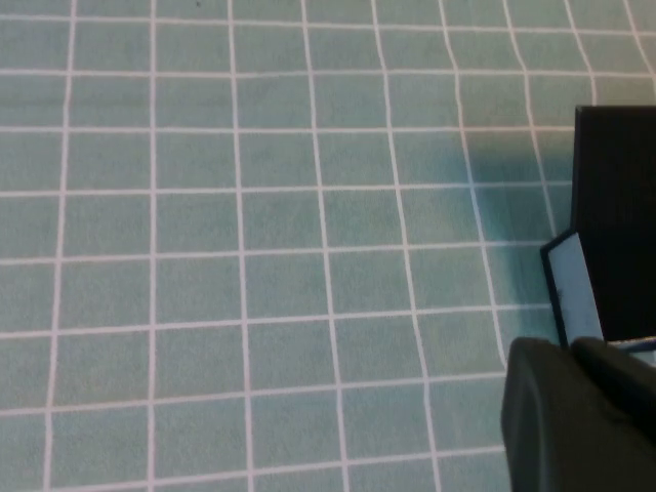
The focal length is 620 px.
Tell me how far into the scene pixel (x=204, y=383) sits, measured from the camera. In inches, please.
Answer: Roughly 12.4 inches from the viewpoint.
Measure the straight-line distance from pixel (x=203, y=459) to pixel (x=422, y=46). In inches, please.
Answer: The distance is about 11.2 inches.
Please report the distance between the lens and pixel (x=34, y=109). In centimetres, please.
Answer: Somewhere near 35.7 centimetres.
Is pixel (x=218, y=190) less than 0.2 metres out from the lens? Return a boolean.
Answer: False
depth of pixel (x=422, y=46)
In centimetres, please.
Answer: Looks like 40.6 centimetres.
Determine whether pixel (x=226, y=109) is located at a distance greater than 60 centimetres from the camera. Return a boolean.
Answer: False
